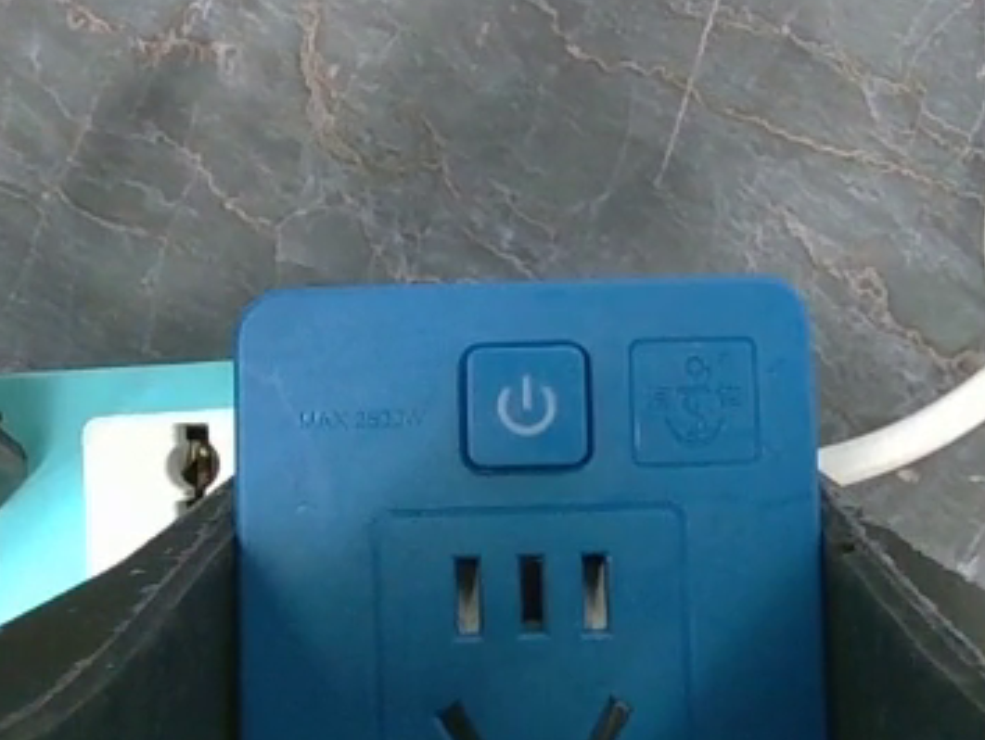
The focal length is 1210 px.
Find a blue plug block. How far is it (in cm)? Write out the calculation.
Position in the image: (524, 493)
Endpoints: (239, 585), (818, 568)
Size in the image = √((818 - 239)² + (585 - 568)²) = 579 px
Physical size ≈ 5.8 cm
Depth = focal length · physical size / size in the image = 1210 · 5.8 / 579 = 12.1 cm
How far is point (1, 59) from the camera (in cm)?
21.8
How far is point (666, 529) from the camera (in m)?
0.120
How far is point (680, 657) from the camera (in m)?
0.119
